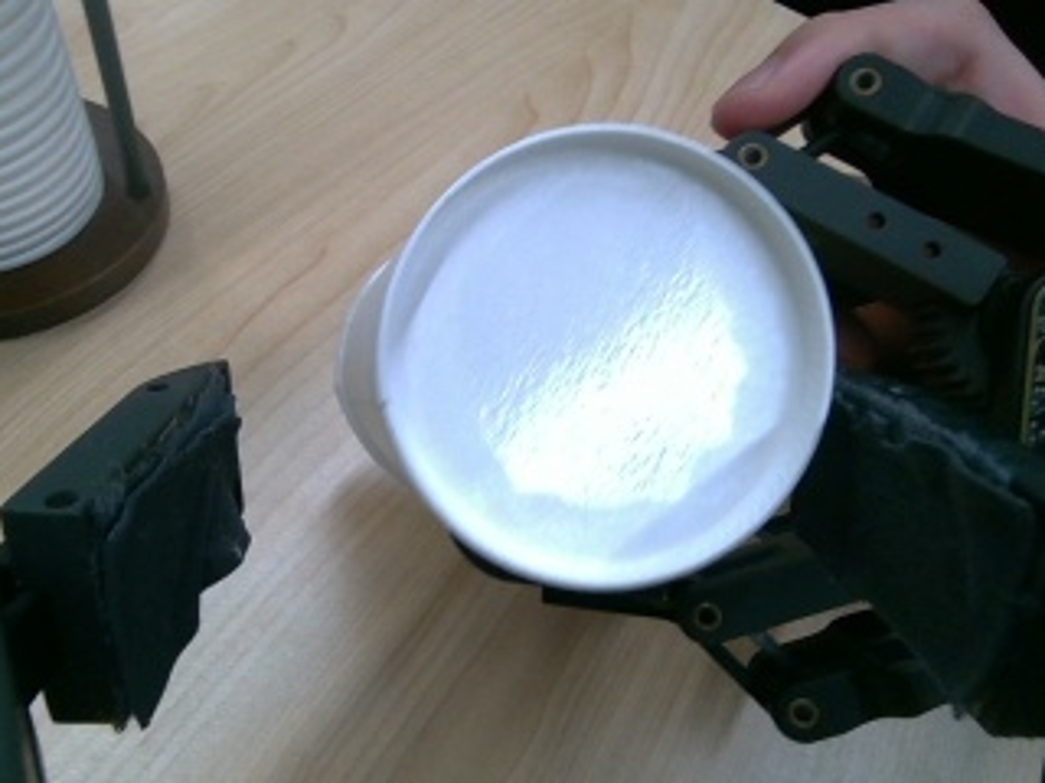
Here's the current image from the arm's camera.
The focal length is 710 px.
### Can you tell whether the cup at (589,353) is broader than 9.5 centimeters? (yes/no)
no

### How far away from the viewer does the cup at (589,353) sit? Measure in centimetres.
8.7

